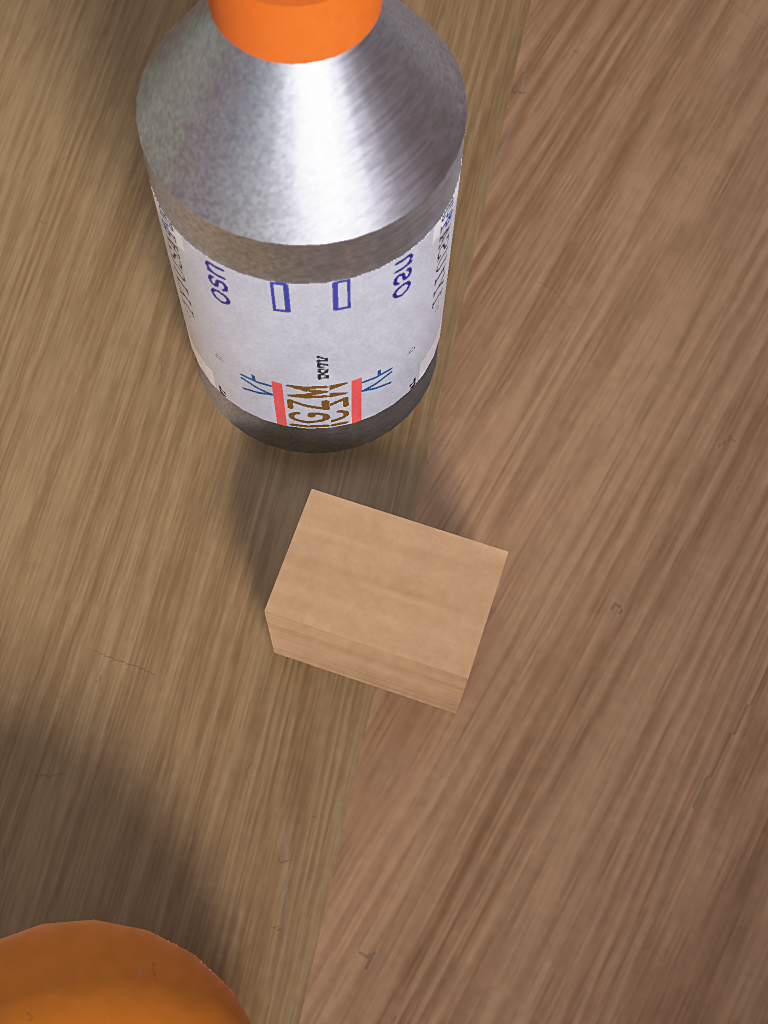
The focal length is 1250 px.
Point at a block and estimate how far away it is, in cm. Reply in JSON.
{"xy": [383, 600], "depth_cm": 26.6}
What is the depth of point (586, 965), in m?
0.273
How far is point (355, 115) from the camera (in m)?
0.218
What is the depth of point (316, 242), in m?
0.228
